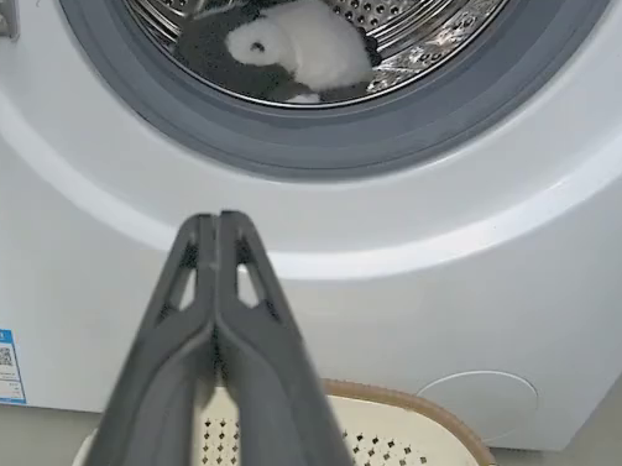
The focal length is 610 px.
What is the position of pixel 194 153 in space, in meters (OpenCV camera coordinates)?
(-0.093, -0.063, 0.472)

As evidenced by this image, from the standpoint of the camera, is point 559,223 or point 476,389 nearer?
point 559,223

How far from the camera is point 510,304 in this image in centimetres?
55.0

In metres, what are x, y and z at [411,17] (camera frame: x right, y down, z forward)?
(0.130, -0.289, 0.837)

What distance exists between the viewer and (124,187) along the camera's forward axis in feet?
1.58

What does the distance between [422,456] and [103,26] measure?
0.45 meters

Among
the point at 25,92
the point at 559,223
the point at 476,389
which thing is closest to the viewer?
the point at 25,92

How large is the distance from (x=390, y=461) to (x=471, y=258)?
0.20 meters

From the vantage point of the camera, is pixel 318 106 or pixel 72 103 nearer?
pixel 72 103

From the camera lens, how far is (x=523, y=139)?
48.0 centimetres

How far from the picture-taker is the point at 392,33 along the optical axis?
0.84 m

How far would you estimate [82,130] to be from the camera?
0.45m

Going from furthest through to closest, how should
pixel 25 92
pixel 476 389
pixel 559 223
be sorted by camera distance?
pixel 476 389 → pixel 559 223 → pixel 25 92

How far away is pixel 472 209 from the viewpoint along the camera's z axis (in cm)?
51.1

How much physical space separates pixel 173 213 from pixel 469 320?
0.27m

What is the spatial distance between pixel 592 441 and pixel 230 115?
581 millimetres

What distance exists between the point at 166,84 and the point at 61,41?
0.268ft

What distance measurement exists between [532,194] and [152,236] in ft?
1.00

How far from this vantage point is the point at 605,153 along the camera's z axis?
0.48 meters

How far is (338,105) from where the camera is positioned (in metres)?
0.52

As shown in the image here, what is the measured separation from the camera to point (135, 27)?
1.436 feet

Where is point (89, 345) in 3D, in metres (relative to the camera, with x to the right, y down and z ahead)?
(-0.211, 0.107, 0.556)

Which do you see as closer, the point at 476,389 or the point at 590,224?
the point at 590,224
